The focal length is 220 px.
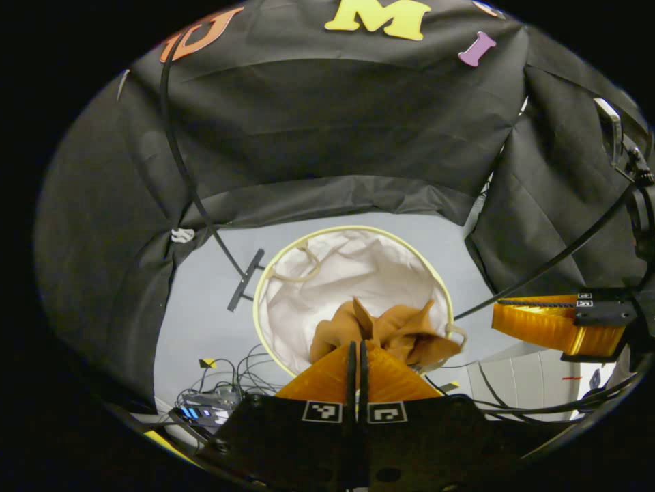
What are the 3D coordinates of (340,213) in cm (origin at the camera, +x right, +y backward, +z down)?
(6.0, -104.7, -17.6)

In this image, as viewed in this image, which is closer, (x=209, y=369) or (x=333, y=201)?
(x=209, y=369)

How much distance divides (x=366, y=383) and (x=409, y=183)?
995 mm

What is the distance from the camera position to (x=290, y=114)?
2.024 feet

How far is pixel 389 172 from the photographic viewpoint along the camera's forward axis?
894 millimetres

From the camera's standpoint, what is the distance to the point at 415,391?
0.07 meters

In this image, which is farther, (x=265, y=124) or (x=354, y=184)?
(x=354, y=184)

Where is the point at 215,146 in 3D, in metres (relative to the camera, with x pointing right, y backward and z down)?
(-0.450, -0.687, -0.424)

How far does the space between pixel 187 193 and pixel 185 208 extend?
3.60 inches

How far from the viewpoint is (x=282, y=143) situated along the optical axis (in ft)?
2.39

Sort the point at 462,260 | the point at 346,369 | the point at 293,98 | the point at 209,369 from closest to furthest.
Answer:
the point at 346,369
the point at 293,98
the point at 209,369
the point at 462,260

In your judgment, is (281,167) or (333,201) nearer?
(281,167)

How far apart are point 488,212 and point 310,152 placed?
0.82m

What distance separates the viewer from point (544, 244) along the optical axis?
0.50m

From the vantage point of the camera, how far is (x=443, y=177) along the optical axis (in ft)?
2.83

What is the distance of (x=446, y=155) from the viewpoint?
0.77 m

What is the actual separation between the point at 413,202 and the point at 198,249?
1144mm

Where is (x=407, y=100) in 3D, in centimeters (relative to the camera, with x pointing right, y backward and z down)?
(24.8, -57.7, -59.1)

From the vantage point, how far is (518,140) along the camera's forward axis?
21.09 inches

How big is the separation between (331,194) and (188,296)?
0.90 metres

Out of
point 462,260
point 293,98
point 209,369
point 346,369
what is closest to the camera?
point 346,369

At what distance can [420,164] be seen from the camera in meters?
0.84

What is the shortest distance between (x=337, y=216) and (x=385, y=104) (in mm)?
625
